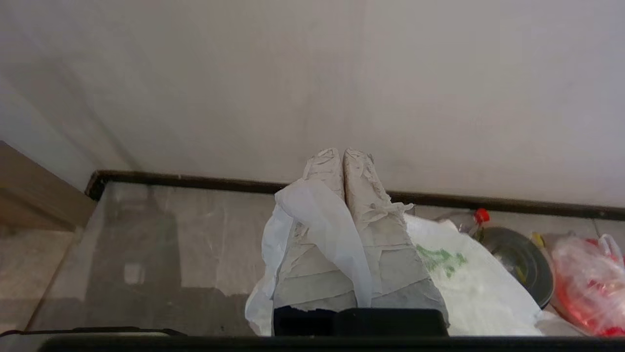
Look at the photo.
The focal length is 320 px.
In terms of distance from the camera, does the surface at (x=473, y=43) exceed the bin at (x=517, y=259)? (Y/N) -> N.
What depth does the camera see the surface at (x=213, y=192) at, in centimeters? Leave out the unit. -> 81.8
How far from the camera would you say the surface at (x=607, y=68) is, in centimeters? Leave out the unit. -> 40.5
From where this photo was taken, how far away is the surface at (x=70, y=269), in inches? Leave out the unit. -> 28.8
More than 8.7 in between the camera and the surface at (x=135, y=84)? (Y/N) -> Y.
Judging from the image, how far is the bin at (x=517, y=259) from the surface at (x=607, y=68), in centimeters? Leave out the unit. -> 38.9
